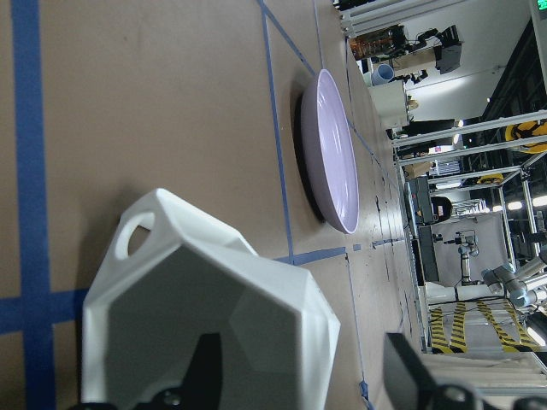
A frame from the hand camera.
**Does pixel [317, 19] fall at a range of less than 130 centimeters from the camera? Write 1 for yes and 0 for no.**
1

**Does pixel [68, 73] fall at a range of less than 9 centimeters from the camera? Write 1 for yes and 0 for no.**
0

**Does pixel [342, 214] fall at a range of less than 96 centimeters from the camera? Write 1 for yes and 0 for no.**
1

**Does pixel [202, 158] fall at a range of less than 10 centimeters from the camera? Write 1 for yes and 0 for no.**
0

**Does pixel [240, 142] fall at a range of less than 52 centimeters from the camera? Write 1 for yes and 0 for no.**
1

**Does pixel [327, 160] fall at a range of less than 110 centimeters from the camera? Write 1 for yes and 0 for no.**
1

